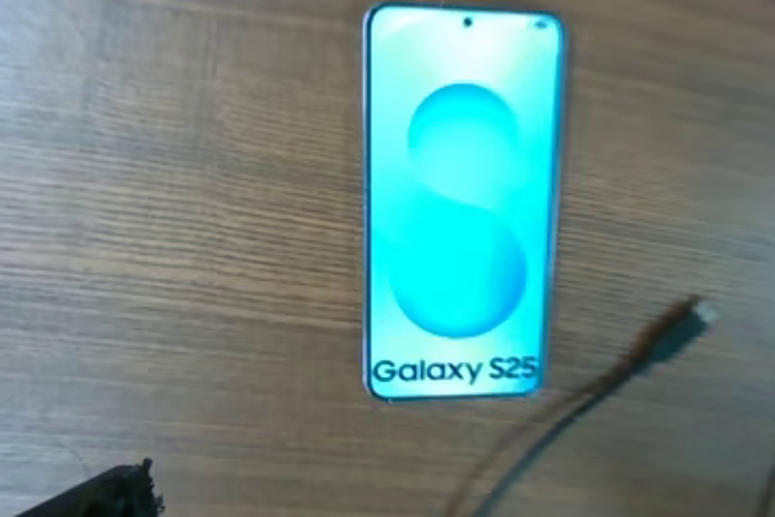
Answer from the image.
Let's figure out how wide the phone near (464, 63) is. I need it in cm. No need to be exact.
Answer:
About 7 centimeters.
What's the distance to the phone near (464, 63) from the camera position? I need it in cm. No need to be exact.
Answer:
Roughly 24 centimeters.
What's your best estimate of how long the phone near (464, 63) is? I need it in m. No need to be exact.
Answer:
That's around 0.14 meters.
